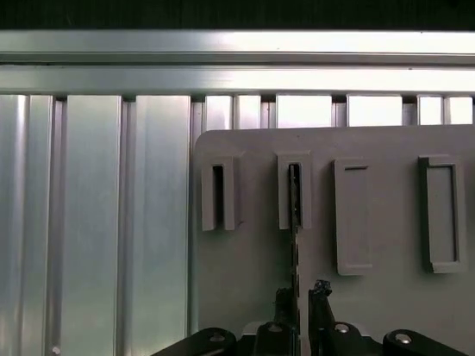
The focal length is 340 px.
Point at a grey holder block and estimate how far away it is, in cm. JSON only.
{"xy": [441, 171], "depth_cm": 17.4}
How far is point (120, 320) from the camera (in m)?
0.189
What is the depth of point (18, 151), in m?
0.191
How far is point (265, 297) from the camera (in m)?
0.183
